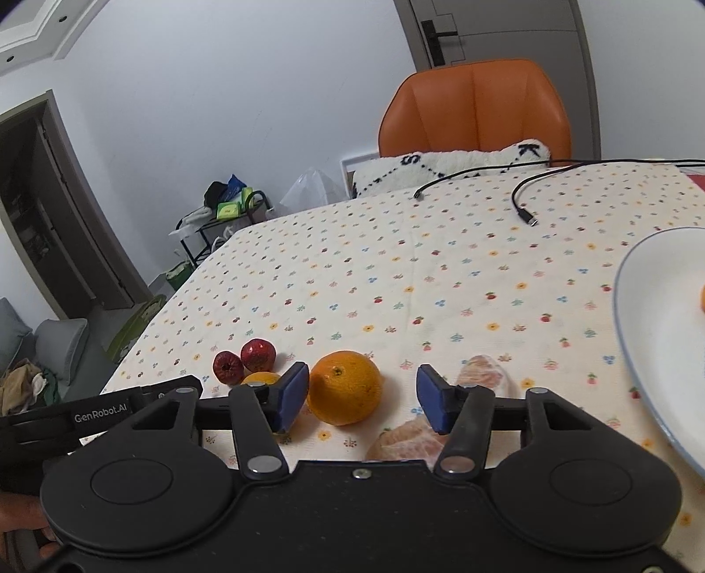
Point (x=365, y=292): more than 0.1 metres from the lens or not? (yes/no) yes
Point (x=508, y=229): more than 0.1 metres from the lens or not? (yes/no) yes
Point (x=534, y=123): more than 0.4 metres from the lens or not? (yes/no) yes
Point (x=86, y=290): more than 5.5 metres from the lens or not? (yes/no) no
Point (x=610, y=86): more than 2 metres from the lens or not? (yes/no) no
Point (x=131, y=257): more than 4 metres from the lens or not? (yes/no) no
